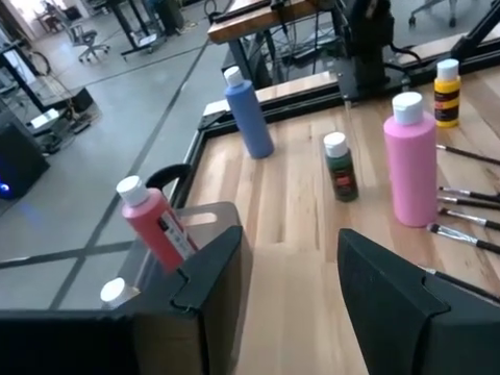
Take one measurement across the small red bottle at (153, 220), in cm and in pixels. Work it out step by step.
Real size ≈ 4.9 cm
Endpoints: (137, 233), (171, 207)
Size in the image = sqrt((171 - 137)^2 + (233 - 207)^2) = 43 px
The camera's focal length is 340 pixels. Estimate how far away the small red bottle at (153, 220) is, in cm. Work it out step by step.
Depth = focal length * real size / size in the image = 340 * 4.9 / 43 = 38.7 cm
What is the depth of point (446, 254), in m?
0.369
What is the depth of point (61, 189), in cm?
285.7
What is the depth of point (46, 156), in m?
3.529
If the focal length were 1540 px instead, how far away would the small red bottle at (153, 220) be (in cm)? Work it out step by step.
Depth = focal length * real size / size in the image = 1540 * 4.9 / 43 = 175.5 cm
